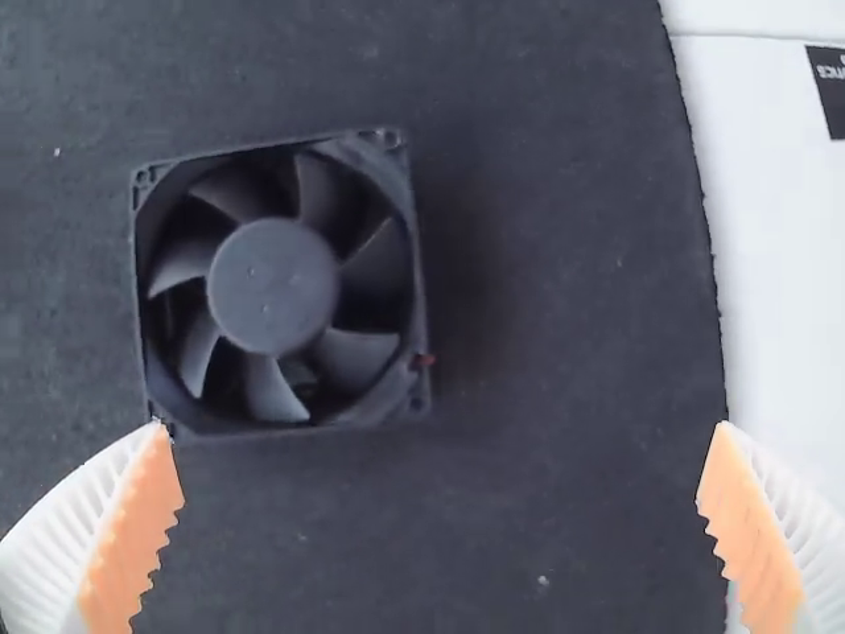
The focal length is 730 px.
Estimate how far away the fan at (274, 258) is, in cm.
23.5
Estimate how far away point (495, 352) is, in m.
0.258
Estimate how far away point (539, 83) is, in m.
0.259
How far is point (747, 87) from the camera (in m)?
0.267
